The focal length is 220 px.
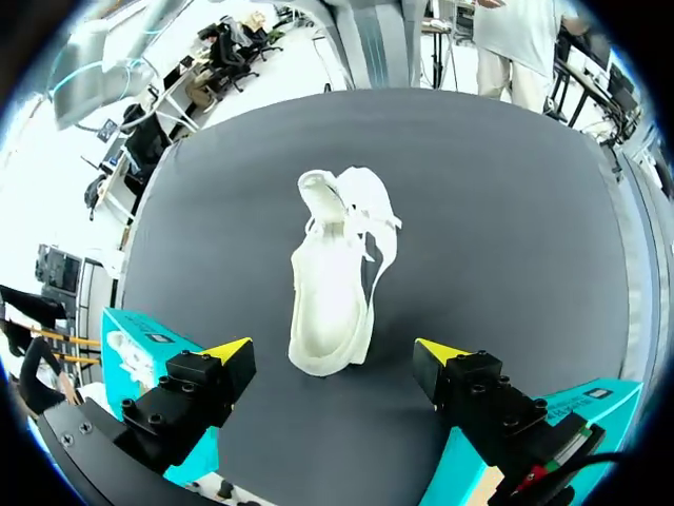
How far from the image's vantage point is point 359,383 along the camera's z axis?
27.5 centimetres

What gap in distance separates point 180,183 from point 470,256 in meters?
0.752

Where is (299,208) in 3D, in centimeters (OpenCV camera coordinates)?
(-6.2, -8.7, 37.9)

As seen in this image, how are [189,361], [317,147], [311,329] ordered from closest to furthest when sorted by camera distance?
[189,361], [311,329], [317,147]

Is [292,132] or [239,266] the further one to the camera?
[292,132]

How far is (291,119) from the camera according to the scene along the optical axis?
465 mm

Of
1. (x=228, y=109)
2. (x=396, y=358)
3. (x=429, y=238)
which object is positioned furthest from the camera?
(x=228, y=109)

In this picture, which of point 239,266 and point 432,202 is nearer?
point 432,202

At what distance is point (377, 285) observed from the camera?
30.8cm

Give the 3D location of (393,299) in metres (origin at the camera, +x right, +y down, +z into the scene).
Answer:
(0.081, 0.057, 0.297)

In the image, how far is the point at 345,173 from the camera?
0.308m

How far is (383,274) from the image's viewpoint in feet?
1.015

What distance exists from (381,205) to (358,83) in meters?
0.765

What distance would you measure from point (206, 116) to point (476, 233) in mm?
3361

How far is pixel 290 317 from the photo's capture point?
32.8 centimetres

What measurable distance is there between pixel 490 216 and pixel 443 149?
0.499ft

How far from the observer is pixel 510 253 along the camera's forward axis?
0.263 metres

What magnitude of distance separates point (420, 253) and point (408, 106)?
340 millimetres

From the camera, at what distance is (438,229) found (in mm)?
305

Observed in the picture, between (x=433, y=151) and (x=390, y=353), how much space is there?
34.7 cm

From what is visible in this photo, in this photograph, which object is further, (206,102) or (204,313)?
(206,102)

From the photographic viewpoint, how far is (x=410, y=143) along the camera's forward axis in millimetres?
360

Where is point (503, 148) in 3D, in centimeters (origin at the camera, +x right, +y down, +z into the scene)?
(33.9, -22.1, 30.9)
